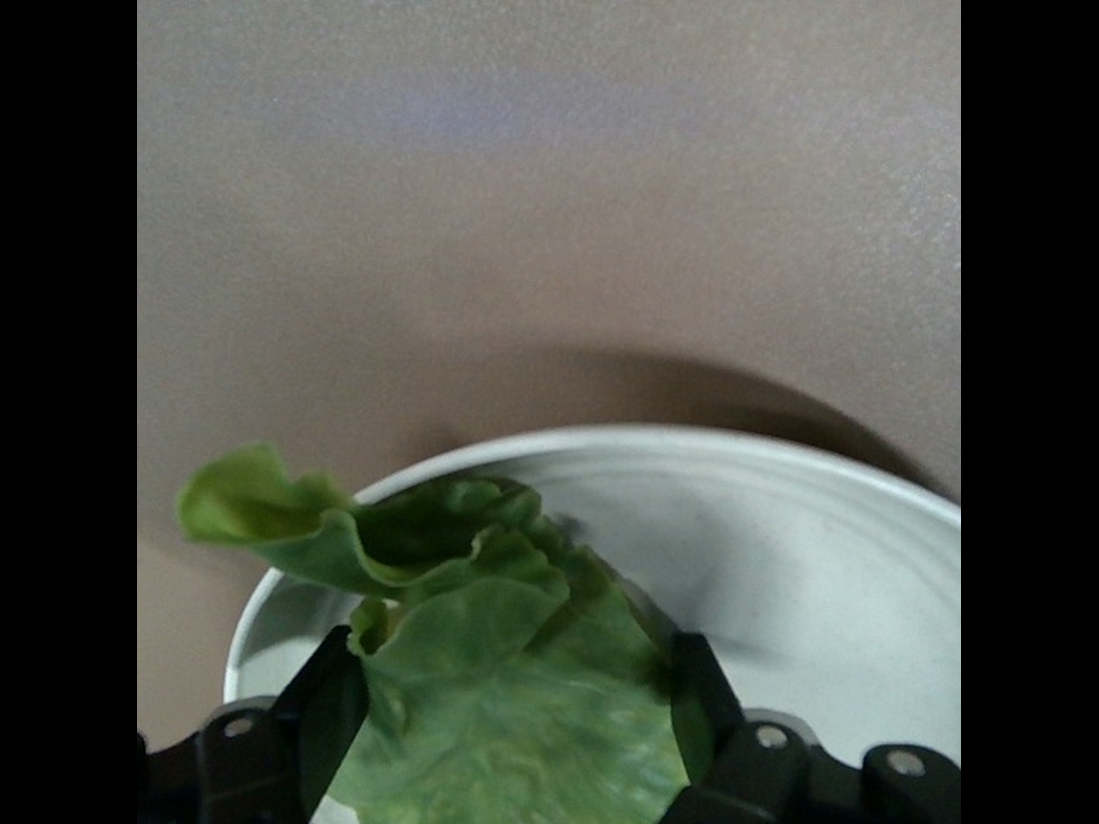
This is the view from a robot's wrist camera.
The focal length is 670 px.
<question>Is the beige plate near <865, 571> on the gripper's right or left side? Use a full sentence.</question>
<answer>For alignment with the beige plate near <865, 571>, the direction of travel is right.</answer>
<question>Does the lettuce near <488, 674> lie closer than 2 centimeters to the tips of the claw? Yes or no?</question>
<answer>no</answer>
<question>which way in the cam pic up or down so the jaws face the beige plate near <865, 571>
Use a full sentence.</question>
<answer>To face the beige plate near <865, 571> head-on, the arm should shift in its camera frame up.</answer>
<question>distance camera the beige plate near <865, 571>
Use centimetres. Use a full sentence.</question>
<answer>Relative to the camera, the beige plate near <865, 571> sits at a depth of 13.1 centimeters.</answer>
